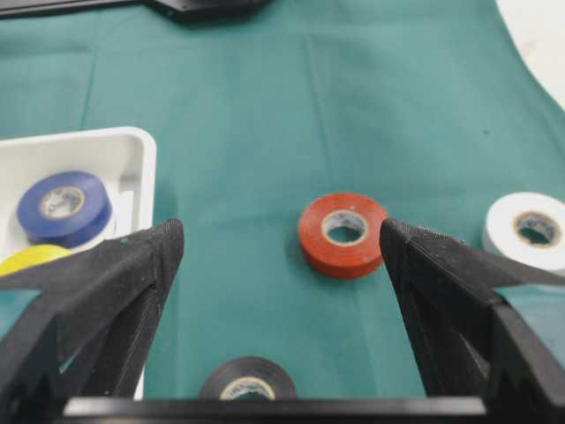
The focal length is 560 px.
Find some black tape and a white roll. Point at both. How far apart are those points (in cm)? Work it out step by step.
Black tape: pixel (245, 375), depth ≈ 37.9 cm
White roll: pixel (524, 224), depth ≈ 46.0 cm
Offset in the image plane ≈ 24.6 cm
Depth offset = 46.0 − 37.9 = 8.1 cm
Distance = √(offset in the image plane² + depth offset²) = √(24.6² + 8.1²) = 25.9 cm
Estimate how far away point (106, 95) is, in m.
0.60
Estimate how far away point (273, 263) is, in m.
0.46
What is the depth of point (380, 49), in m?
0.63
